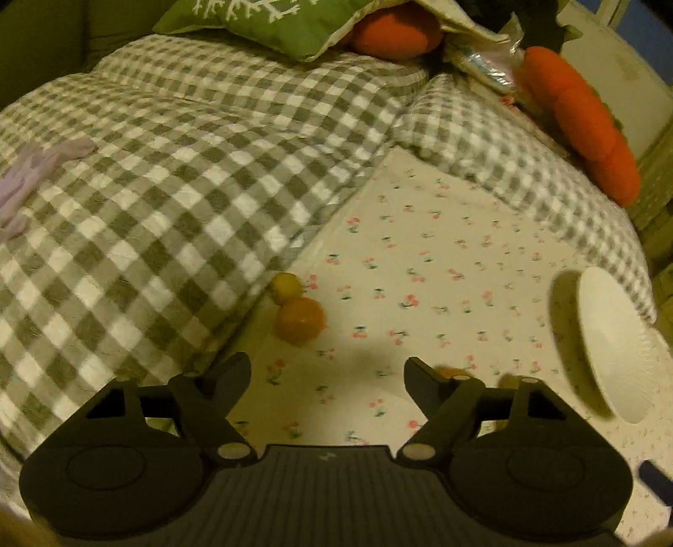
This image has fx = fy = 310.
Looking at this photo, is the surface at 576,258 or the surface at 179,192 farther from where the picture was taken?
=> the surface at 576,258
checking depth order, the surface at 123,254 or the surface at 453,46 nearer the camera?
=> the surface at 123,254
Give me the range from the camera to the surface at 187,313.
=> 18.2 cm
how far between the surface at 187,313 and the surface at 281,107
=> 25.9 cm
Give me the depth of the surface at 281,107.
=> 31.3 cm
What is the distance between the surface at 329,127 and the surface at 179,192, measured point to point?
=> 18.8 cm
